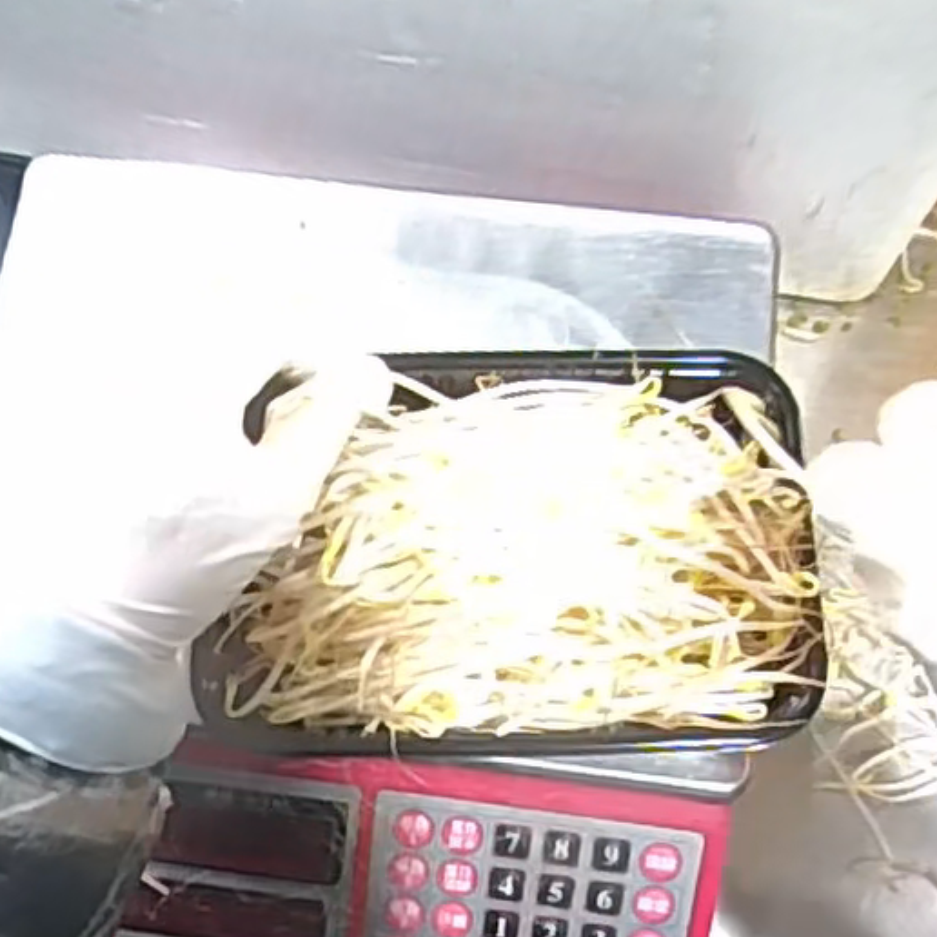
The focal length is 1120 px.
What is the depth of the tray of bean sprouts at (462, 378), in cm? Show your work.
Edges: (191, 655), (828, 655)
Physical size ~ 18.5 cm
Apparent size = 828 - 191 = 637 px
Distance from the camera = focal length * physical size / apparent size = 1120 * 18.5 / 637 = 32.5 cm
